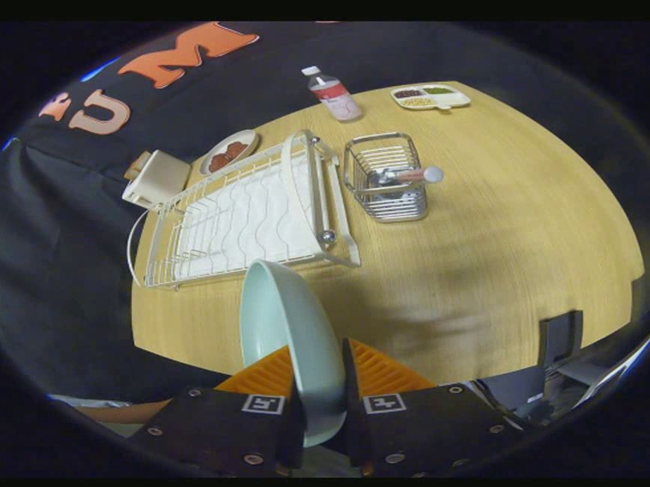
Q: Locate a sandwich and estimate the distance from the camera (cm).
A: not in view
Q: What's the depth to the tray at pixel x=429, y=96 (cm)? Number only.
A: 36.8
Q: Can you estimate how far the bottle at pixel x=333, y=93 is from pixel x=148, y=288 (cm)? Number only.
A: 72.5
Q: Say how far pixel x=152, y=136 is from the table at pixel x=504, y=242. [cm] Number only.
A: 100.5
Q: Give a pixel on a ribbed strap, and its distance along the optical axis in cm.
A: no ribbed strap in this image
